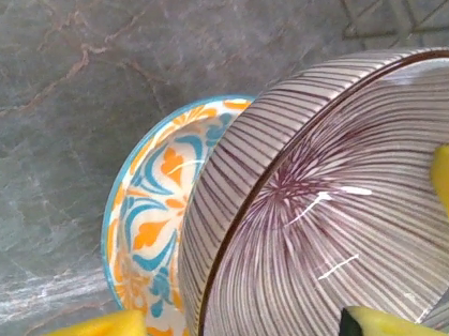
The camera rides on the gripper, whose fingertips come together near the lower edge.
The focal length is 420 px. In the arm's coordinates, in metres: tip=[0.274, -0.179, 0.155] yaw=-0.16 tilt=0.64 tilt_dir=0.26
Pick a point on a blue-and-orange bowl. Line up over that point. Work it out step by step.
Blue-and-orange bowl: pixel (151, 227)
Going straight down, the gripper lands at: (114, 225)
Gap right in the picture ≈ 0.030 m
Gap up in the picture ≈ -0.018 m
Picture right, in the arm's axes = (cos(yaw), sin(yaw)) = (cos(-0.16), sin(-0.16)) = (0.987, -0.159)
Picture up, in the arm's axes = (-sin(yaw), cos(yaw)) = (0.159, 0.987)
Move = gap right · picture right + gap up · picture up = 0.030 · (0.987, -0.159) + (-0.018) · (0.159, 0.987) = (0.027, -0.023) m
Target = tip + move = (0.274, -0.179) + (0.027, -0.023) = (0.301, -0.202) m
Length of the move = √(0.027² + (-0.023)²) = 0.035 m
Lined up before moving (within 0.02 m)? 0.035 ≥ 0.02, so no
